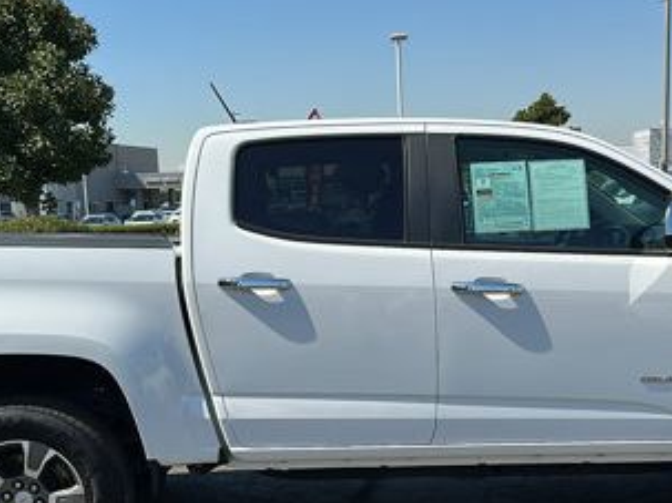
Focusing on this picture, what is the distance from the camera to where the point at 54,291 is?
411 cm

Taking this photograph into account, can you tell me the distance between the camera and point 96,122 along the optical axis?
25.1 meters

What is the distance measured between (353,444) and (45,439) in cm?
131

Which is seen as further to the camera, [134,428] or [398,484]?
[398,484]

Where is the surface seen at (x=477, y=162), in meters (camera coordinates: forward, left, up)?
(4.33, -0.63, 0.39)

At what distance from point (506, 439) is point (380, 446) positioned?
560mm

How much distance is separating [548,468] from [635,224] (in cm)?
115

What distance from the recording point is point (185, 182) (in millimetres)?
4282

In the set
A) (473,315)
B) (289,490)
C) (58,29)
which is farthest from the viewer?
(58,29)

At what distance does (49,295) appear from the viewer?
13.5 feet

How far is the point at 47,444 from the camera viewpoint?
4.12m

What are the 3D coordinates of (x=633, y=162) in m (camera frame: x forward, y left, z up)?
(4.36, -1.33, 0.40)

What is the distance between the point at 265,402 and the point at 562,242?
4.83ft

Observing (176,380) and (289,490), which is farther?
(289,490)

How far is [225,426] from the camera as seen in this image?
418cm

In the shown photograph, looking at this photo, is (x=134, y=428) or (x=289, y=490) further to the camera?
(x=289, y=490)

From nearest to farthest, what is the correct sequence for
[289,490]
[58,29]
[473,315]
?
[473,315], [289,490], [58,29]

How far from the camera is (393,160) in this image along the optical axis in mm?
4333

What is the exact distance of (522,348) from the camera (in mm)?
4144

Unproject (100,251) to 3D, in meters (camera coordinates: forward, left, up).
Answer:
(4.25, 1.01, 0.00)

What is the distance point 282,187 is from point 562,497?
2.46 metres

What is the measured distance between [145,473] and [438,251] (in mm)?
1656

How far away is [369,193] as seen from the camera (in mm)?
4287
